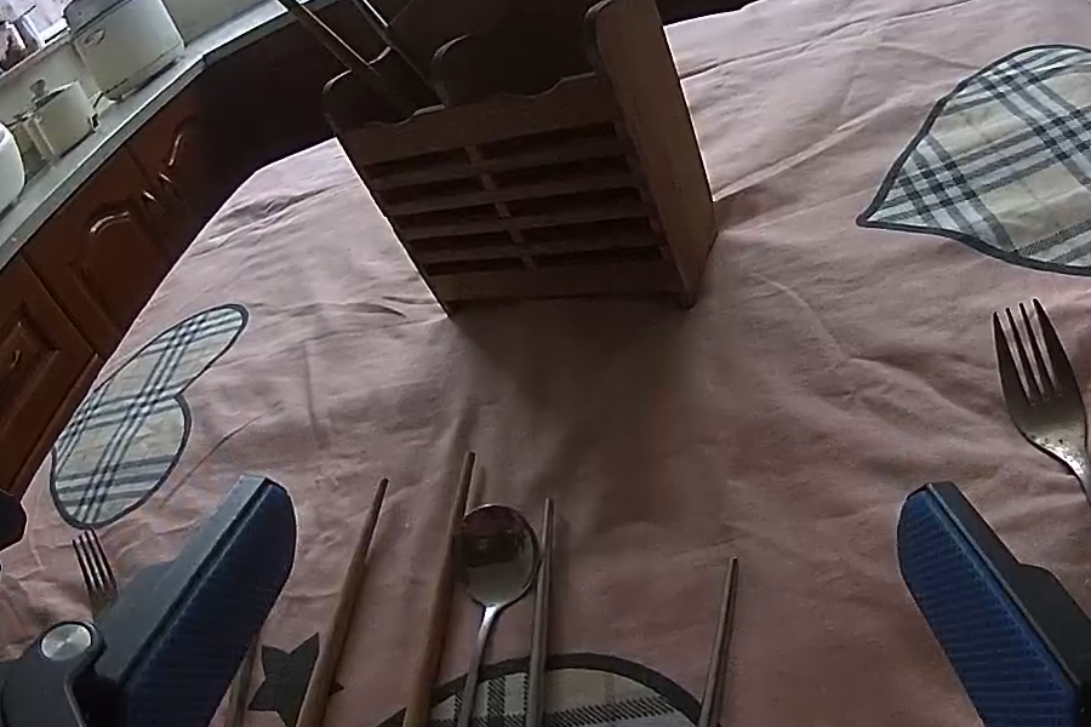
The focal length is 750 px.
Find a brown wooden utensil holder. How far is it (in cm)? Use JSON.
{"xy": [559, 169], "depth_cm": 29.5}
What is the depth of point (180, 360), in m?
0.441
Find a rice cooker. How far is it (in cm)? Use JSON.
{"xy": [127, 38], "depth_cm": 147.1}
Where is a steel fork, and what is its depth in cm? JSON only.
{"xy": [1037, 377], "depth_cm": 21.8}
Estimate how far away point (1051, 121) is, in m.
0.308
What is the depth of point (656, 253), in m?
0.309
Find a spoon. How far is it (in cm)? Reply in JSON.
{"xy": [498, 557], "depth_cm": 24.4}
